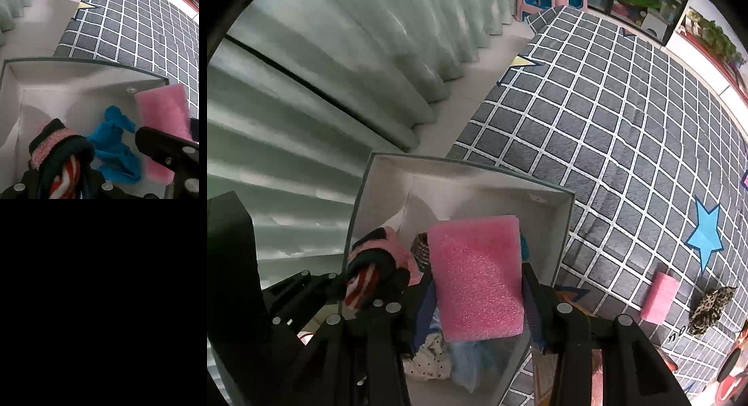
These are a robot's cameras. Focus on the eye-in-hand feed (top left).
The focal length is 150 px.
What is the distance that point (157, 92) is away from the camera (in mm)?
106

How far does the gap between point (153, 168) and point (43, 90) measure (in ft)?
0.62

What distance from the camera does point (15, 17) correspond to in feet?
2.70

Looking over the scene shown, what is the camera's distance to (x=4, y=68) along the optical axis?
0.13 metres

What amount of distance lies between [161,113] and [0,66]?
889mm

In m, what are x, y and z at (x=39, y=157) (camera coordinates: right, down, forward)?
(-0.036, 0.035, 0.080)

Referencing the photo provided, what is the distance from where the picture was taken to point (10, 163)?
0.498 ft

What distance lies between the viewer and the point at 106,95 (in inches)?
9.70

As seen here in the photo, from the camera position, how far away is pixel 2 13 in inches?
24.72

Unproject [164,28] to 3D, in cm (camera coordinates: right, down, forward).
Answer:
(19.5, -20.4, 36.7)

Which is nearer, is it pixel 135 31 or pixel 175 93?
pixel 175 93

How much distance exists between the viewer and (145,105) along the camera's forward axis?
10.4cm

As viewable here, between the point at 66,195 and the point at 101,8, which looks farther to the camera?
the point at 101,8

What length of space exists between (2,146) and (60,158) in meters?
0.10

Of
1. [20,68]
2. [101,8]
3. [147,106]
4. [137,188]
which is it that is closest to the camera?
[147,106]

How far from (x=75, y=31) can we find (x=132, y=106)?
178mm

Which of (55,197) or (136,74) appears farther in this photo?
(136,74)

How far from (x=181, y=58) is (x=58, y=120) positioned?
1.256 feet

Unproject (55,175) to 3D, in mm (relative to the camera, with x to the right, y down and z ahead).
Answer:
(-23, 42, 72)

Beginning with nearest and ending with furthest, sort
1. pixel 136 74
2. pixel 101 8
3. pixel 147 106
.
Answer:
pixel 147 106
pixel 136 74
pixel 101 8

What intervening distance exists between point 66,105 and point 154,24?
331mm

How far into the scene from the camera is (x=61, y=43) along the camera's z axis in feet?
0.86

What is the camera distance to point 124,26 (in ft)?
1.04
